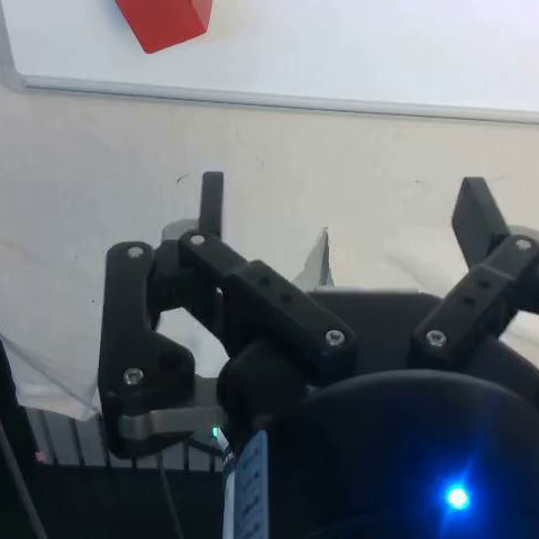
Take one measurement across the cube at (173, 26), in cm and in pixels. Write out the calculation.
Actual span ≈ 5.4 cm
Edge pixels: (130, 26), (208, 26)
Apparent span = 208 - 130 = 78 px
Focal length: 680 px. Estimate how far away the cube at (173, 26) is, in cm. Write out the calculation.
Distance from the camera = focal length * actual span / apparent span = 680 * 5.4 / 78 = 47.1 cm
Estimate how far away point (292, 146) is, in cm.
62.5
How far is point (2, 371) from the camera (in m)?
1.166
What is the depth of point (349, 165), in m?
0.638
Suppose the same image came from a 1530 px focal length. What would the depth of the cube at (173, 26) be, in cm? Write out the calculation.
Distance from the camera = focal length * actual span / apparent span = 1530 * 5.4 / 78 = 105.9 cm
